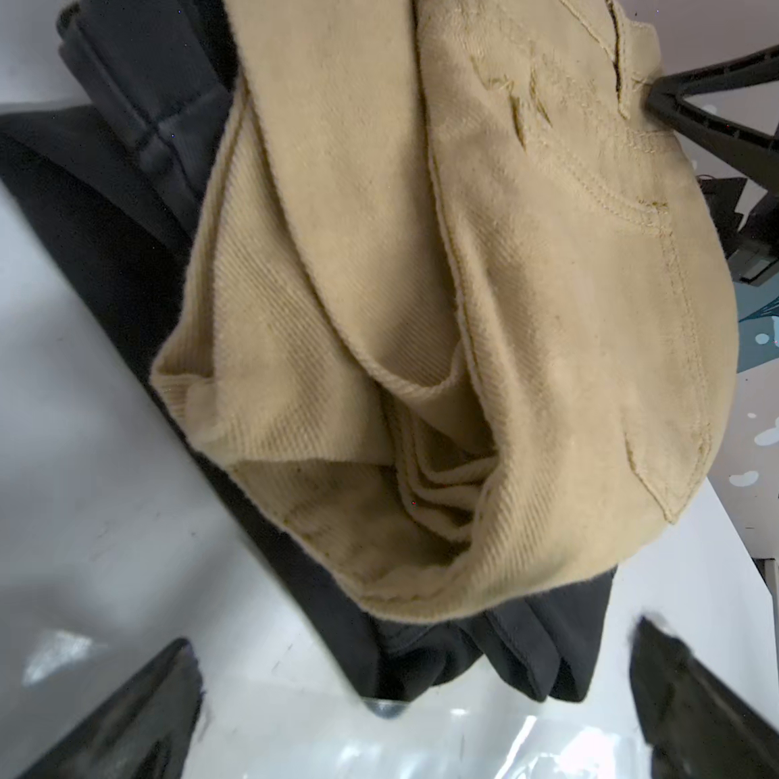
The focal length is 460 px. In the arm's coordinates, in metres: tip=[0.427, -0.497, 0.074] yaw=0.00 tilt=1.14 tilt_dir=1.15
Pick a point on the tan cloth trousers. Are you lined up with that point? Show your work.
Tan cloth trousers: pixel (445, 361)
Where the gripper would land if lowered vertically: (293, 657)
Gap right in the image ~ -0.002 m
Gap up in the image ~ 0.061 m
Image right, in the arm's axes = (cos(yaw), sin(yaw)) = (cos(0.00), sin(0.00)) = (1.000, 0.000)
Image up, in the arm's axes = (-sin(yaw), cos(yaw)) = (0.000, 1.000)
Move = gap right * image right + gap up * image up = -0.002 * (1.000, 0.000) + 0.061 * (0.000, 1.000) = (-0.002, 0.061) m
Target = tip + move = (0.427, -0.497) + (-0.002, 0.061) = (0.425, -0.436) m
Length of the move = sqrt((-0.002)**2 + 0.061**2) = 0.061 m
Lined up (within 0.02 m)? 0.061 >= 0.02, so no
